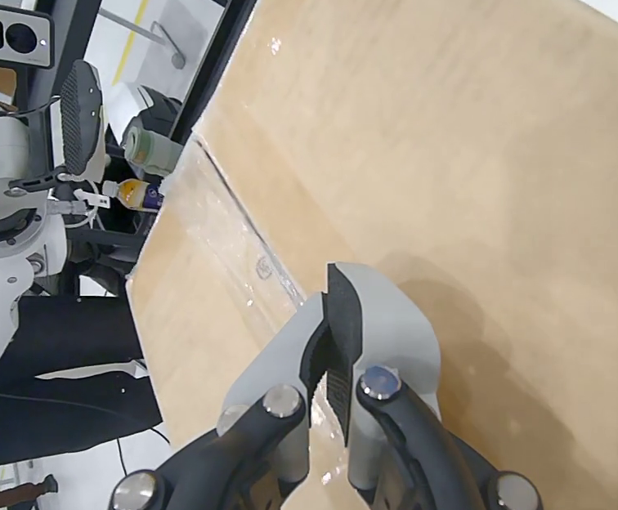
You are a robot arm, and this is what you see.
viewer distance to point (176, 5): 182.9 cm
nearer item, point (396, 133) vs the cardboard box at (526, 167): the cardboard box at (526, 167)
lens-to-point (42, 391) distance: 77.0 cm
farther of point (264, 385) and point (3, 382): point (3, 382)
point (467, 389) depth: 10.0 cm
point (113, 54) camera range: 232.7 cm
